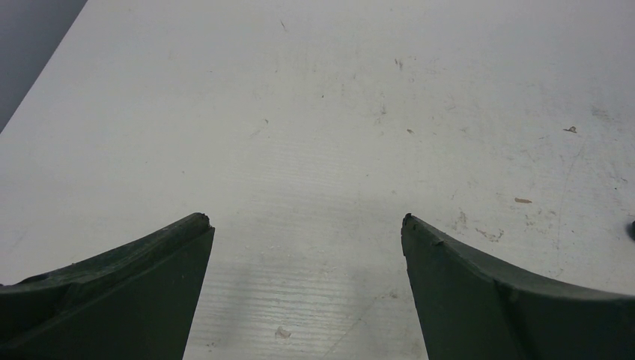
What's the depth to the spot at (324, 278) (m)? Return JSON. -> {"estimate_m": 0.204}
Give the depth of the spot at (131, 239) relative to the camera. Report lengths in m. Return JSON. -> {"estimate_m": 0.209}
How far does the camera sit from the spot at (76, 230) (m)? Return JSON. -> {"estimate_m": 0.210}
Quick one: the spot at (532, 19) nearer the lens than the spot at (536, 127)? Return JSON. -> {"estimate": false}
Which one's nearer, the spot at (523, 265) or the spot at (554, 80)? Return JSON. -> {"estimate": "spot at (523, 265)"}
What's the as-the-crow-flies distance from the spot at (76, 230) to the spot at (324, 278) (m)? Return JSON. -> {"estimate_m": 0.165}
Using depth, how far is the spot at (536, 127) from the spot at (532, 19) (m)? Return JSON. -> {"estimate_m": 0.148}
